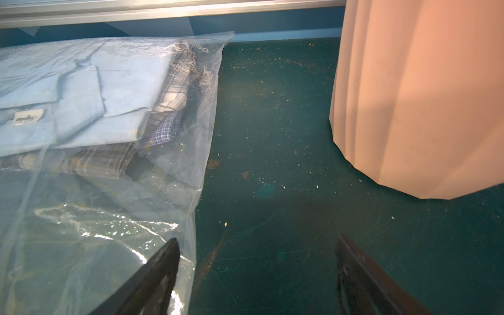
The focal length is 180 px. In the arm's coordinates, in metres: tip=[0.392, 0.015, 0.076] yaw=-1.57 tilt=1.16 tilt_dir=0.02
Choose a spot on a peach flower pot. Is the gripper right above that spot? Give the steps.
Peach flower pot: pixel (419, 95)
Where the gripper would land: (259, 275)
Offset right in the image ≈ 0.104 m
Offset up in the image ≈ 0.077 m
Image right, in the arm's axes = (cos(yaw), sin(yaw)) = (cos(-1.57), sin(-1.57)) = (0.001, -1.000)
Image up, in the arm's axes = (-sin(yaw), cos(yaw)) = (1.000, 0.001)
Move = offset right × image right + offset up × image up = 0.104 × (0.001, -1.000) + 0.077 × (1.000, 0.001) = (0.077, -0.104) m
Goal = tip + move = (0.392, 0.015) + (0.077, -0.104) = (0.469, -0.089) m
Distance to move = √(0.077² + (-0.104)²) = 0.129 m
Lined up (within 0.02 m)? 0.129 ≥ 0.02, so no
